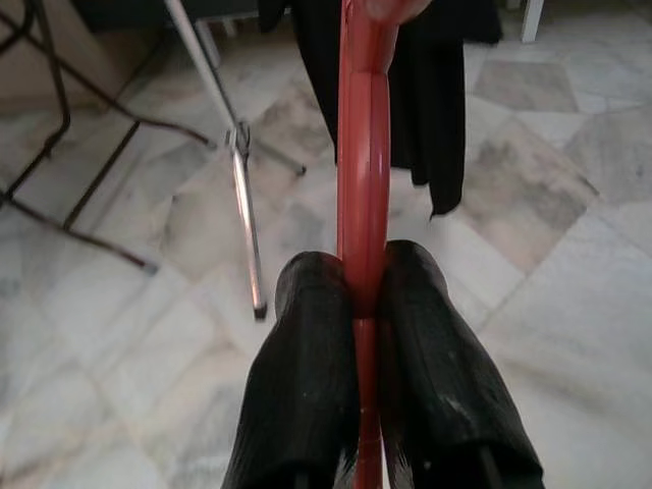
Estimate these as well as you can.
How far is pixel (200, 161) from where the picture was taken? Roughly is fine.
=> 121 cm
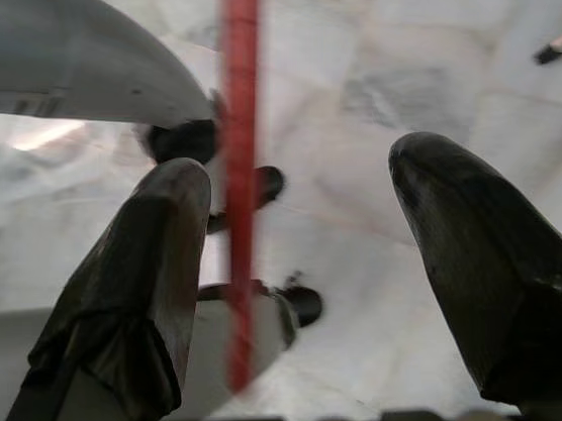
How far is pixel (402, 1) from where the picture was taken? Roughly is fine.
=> 79 cm
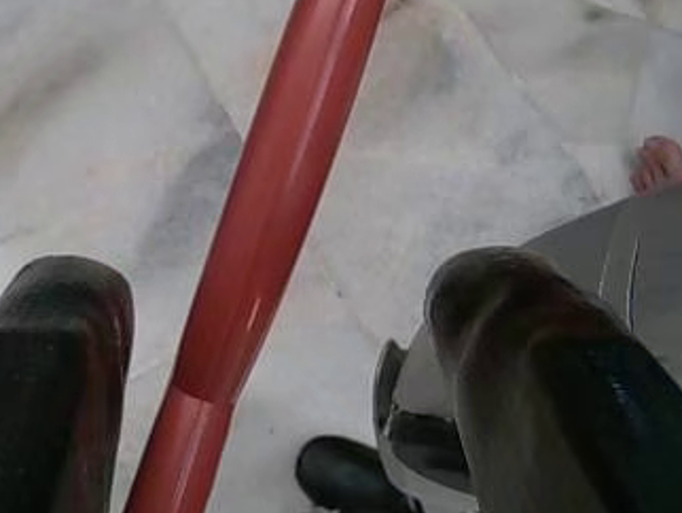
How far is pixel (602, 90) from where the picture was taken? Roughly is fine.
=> 100 cm
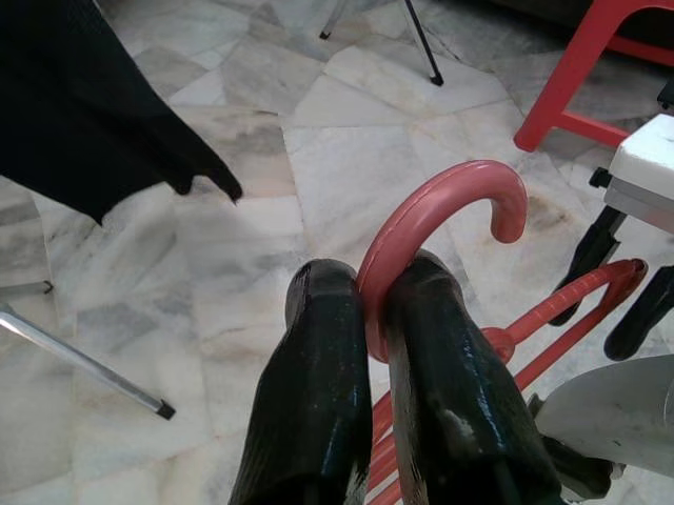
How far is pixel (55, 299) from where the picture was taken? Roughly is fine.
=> 95 cm
